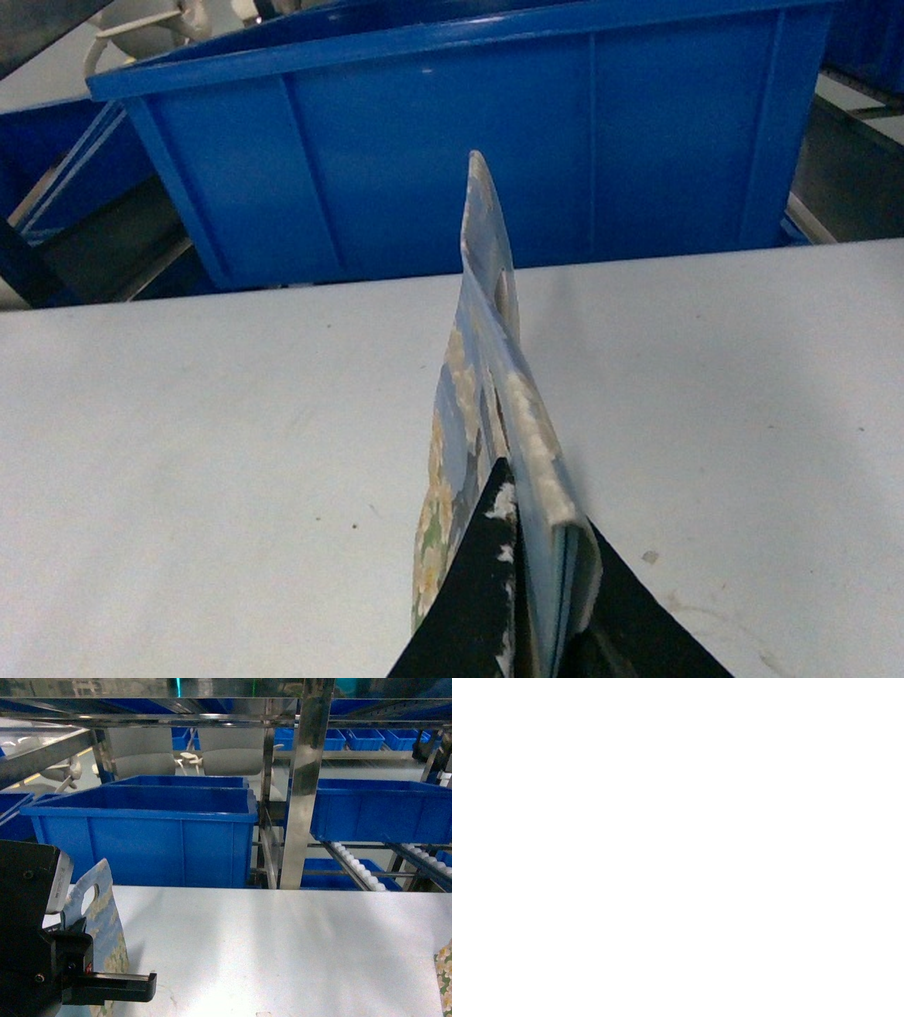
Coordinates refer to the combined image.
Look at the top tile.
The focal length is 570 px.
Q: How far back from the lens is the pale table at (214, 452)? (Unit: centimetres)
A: Roughly 29.5 cm.
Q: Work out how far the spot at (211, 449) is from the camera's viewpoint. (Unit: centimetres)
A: 29.7 cm.
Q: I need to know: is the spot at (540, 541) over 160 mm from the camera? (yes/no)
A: No
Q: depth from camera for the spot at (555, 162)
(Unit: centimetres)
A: The camera is 37.1 cm from the spot at (555, 162).
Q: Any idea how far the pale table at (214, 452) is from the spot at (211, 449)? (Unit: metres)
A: My estimate is 0.003 m.
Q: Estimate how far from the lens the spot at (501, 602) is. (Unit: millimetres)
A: Depth: 66 mm.
